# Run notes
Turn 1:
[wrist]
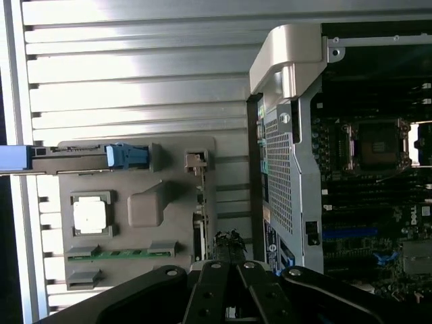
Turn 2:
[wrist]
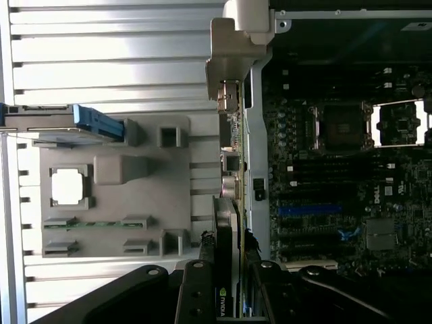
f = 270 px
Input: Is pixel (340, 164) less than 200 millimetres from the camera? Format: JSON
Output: {"answer": false}
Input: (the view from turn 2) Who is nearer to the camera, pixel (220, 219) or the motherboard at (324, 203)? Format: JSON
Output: {"answer": "pixel (220, 219)"}
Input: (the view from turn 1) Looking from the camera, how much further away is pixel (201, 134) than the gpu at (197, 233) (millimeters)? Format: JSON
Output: {"answer_mm": 78}
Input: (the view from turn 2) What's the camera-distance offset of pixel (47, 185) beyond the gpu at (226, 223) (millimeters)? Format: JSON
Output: {"answer_mm": 244}
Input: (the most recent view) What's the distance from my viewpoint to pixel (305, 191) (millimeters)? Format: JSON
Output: {"answer_mm": 386}
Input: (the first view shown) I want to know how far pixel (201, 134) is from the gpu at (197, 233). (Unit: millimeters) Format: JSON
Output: {"answer_mm": 144}
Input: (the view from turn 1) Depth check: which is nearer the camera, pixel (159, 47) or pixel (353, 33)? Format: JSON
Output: {"answer": "pixel (353, 33)"}
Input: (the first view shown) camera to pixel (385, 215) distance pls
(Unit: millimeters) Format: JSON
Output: {"answer_mm": 370}
